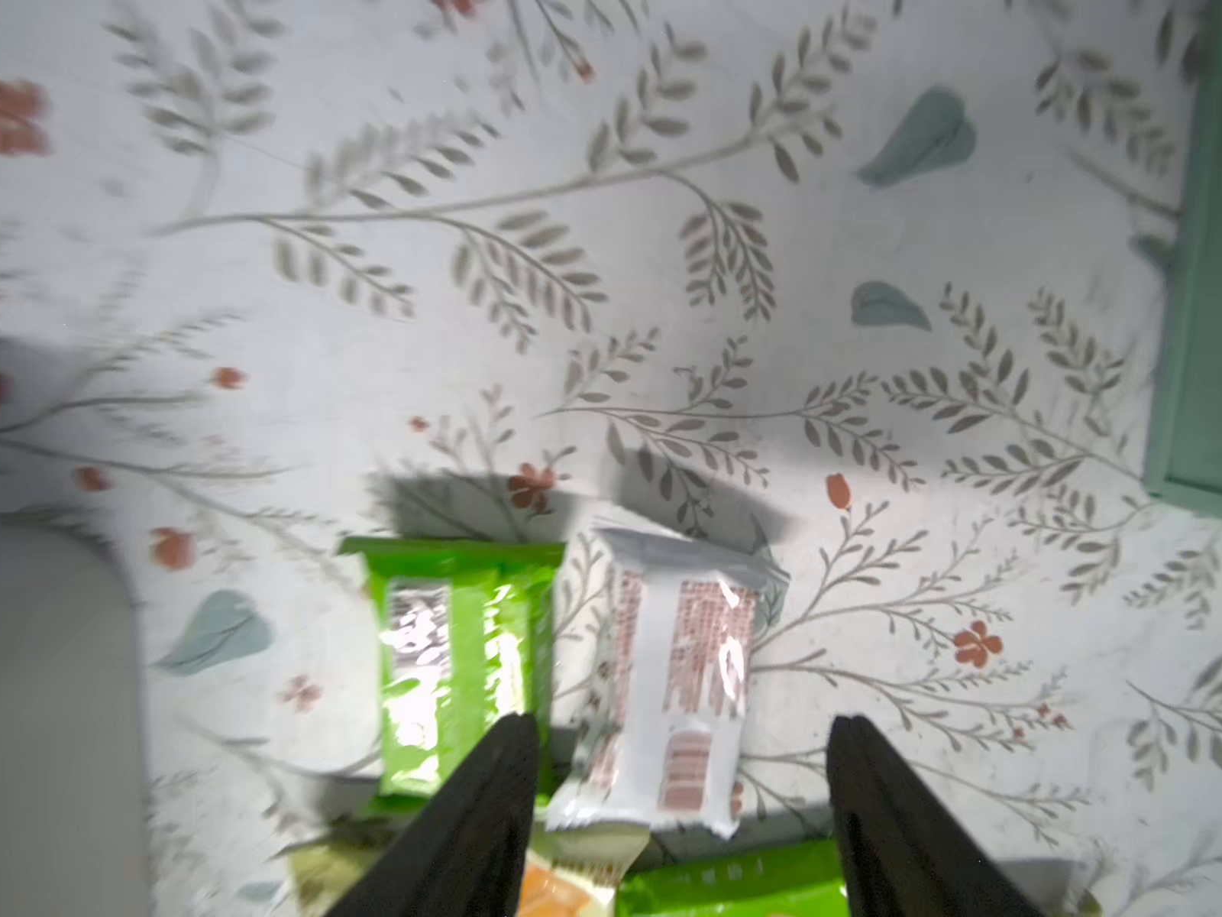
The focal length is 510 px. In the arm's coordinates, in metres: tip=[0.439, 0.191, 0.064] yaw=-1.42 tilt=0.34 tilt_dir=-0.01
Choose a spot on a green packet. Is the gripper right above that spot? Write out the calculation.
Green packet: at (452, 659)
Where the gripper would land: (683, 639)
Offset right in the image ≈ -0.059 m
Offset up in the image ≈ -0.005 m
Image right, in the arm's axes = (cos(yaw), sin(yaw)) = (cos(-1.42), sin(-1.42)) = (0.150, -0.989)
Image up, in the arm's axes = (-sin(yaw), cos(yaw)) = (0.989, 0.150)
Move = offset right · image right + offset up · image up = -0.059 · (0.150, -0.989) + (-0.005) · (0.989, 0.150) = (-0.014, 0.058) m
Goal = tip + move = (0.439, 0.191) + (-0.014, 0.058) = (0.425, 0.249) m
Length of the move = √((-0.014)² + 0.058²) = 0.060 m
Lined up (within 0.02 m)? 0.060 ≥ 0.02, so no
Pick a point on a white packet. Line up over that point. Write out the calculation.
White packet: at (674, 659)
Where the gripper would land: (683, 639)
Offset right in the image ≈ -0.002 m
Offset up in the image ≈ -0.005 m
Image right, in the arm's axes = (cos(yaw), sin(yaw)) = (cos(-1.42), sin(-1.42)) = (0.150, -0.989)
Image up, in the arm's axes = (-sin(yaw), cos(yaw)) = (0.989, 0.150)
Move = offset right · image right + offset up · image up = -0.002 · (0.150, -0.989) + (-0.005) · (0.989, 0.150) = (-0.005, 0.001) m
Goal = tip + move = (0.439, 0.191) + (-0.005, 0.001) = (0.434, 0.192) m
Length of the move = √((-0.005)² + 0.001²) = 0.005 m
Already lined up (within 0.02 m)? 0.005 < 0.02, so yes
